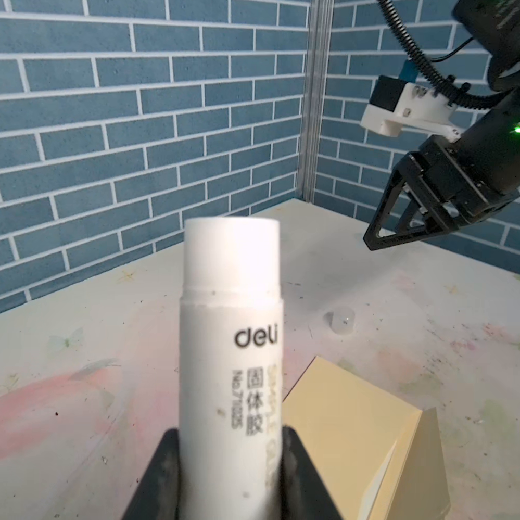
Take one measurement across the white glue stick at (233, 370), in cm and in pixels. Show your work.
Actual size ≈ 2.2 cm
Edge pixels: (180, 370), (282, 371)
Size in the image = sqrt((282 - 180)^2 + (371 - 370)^2) = 102 px
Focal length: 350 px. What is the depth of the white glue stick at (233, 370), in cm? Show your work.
Distance from the camera = focal length * actual size / size in the image = 350 * 2.2 / 102 = 7.5 cm
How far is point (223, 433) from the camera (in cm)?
7.2
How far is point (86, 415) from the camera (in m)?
0.346
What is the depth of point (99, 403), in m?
0.357
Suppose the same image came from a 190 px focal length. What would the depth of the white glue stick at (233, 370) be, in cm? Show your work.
Distance from the camera = focal length * actual size / size in the image = 190 * 2.2 / 102 = 4.1 cm
